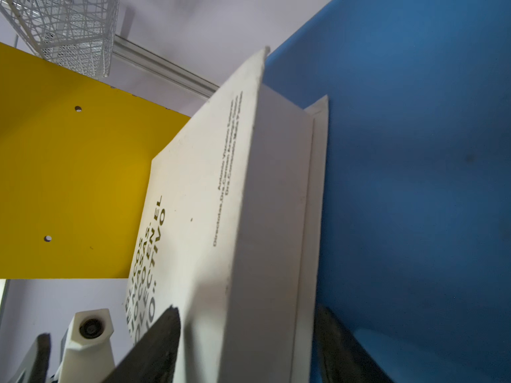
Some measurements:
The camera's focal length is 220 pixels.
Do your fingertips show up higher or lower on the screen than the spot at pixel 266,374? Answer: Higher
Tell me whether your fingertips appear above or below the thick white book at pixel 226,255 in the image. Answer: Below
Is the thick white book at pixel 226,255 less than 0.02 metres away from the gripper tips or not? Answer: No
